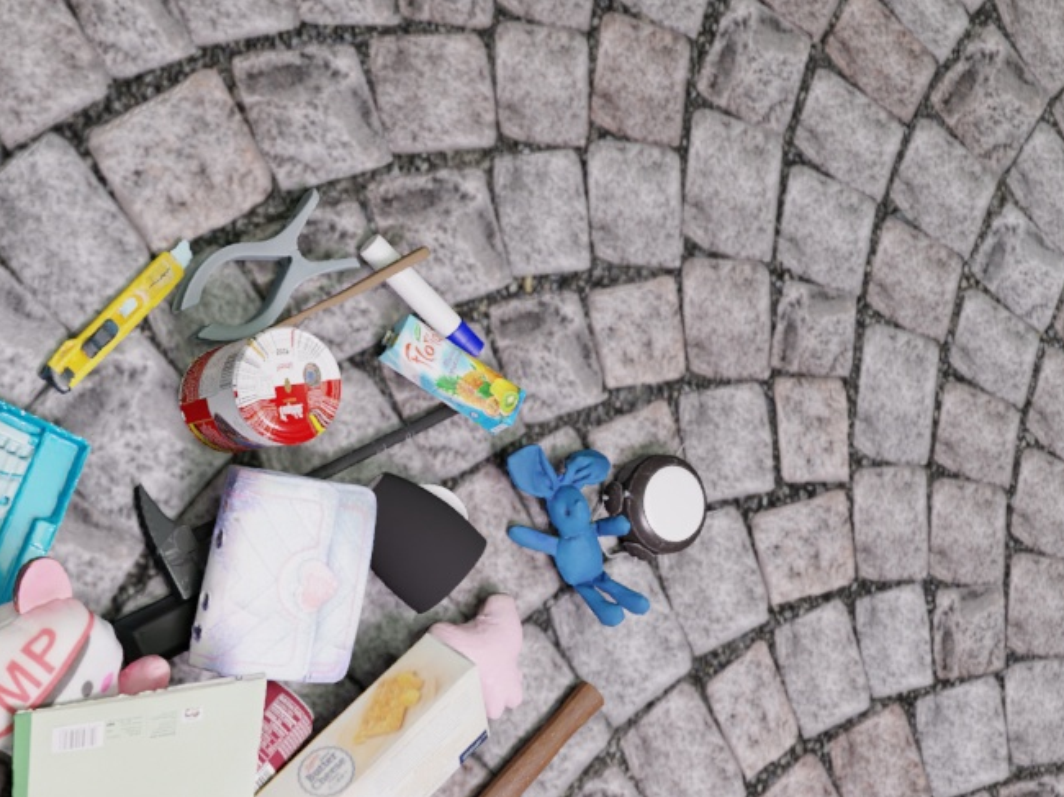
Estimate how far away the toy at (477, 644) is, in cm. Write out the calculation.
Edges: (437, 622), (500, 717)
True size ≈ 9.6 cm
Size in the image = √((500 − 437)² + (717 − 622)²) = 114 px
Focal length ≈ 1500 px
Distance from the camera = focal length × true size / size in the image = 1500 × 9.6 / 114 = 126.3 cm
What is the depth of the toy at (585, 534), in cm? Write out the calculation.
Edges: (541, 447), (600, 621)
True size ≈ 16.0 cm
Size in the image = √((600 − 541)² + (621 − 447)²) = 184 px
Distance from the camera = focal length × true size / size in the image = 1500 × 16.0 / 184 = 130.4 cm
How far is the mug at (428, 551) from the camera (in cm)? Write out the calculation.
Edges: (420, 484), (420, 613)
True size ≈ 10.6 cm
Size in the image = 613 − 484 = 129 px
Distance from the camera = focal length × true size / size in the image = 1500 × 10.6 / 129 = 123.3 cm
